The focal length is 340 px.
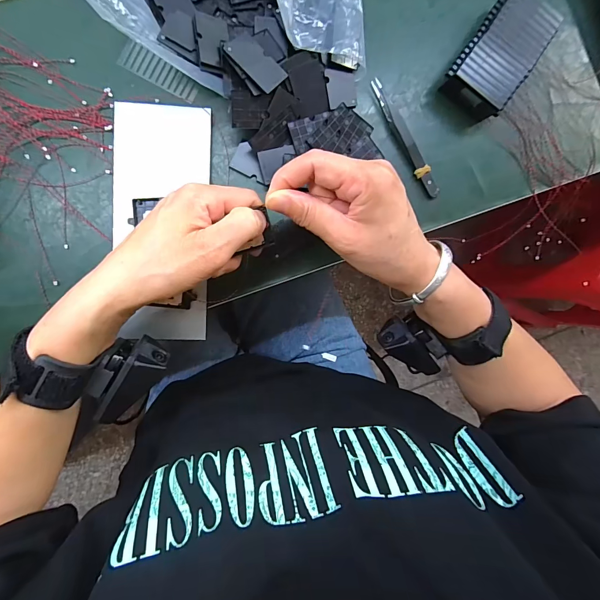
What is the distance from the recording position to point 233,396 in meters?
0.36

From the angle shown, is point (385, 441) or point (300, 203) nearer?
point (300, 203)

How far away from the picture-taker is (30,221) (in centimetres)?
26.9

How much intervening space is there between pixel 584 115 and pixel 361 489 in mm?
390

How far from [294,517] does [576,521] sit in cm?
16.6

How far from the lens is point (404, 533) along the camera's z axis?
8.54 inches

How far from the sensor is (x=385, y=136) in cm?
30.9

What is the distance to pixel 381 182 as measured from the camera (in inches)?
8.37

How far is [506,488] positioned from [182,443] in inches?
9.42

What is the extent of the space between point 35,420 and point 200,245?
155 mm

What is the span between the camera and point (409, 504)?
23.1cm

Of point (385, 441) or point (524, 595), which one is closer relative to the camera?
point (524, 595)

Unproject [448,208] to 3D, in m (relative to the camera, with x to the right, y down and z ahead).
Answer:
(0.138, -0.088, 0.327)

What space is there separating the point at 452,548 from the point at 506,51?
1.223ft

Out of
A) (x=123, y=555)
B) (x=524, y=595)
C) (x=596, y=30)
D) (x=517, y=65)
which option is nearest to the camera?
(x=524, y=595)

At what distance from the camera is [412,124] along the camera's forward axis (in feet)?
1.02

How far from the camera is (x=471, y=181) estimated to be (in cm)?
32.6

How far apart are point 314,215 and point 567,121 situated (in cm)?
28.8

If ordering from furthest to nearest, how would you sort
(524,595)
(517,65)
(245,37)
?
(517,65) > (245,37) > (524,595)

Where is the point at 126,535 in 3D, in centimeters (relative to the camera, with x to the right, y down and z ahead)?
(-11.4, 15.1, 22.3)

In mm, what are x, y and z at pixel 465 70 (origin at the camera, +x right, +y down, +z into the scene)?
(139, -196, 287)

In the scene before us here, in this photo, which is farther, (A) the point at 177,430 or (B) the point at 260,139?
(A) the point at 177,430

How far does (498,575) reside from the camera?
19.7 cm
